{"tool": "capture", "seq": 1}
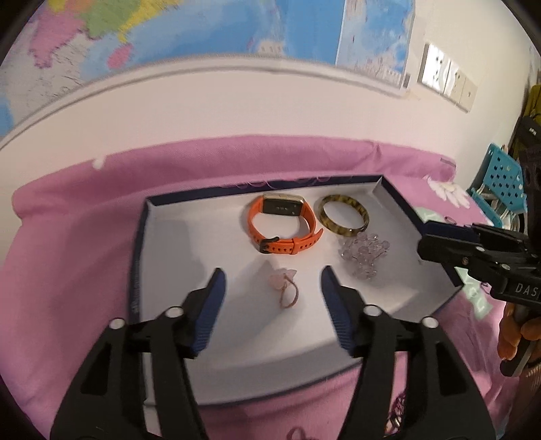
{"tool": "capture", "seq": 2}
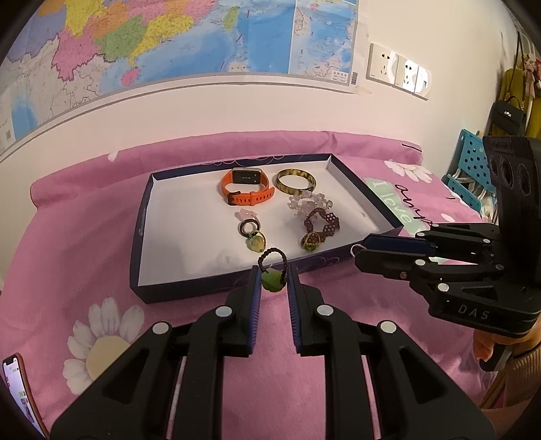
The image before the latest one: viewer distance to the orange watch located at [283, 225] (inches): 8.3
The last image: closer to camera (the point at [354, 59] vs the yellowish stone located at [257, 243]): yellowish stone located at [257, 243]
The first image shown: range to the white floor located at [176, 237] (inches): 7.3
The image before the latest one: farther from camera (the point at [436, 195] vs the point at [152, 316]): point at [436, 195]
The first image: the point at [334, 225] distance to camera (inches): 8.2
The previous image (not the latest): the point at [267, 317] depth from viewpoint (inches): 5.7
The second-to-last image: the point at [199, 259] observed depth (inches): 6.8
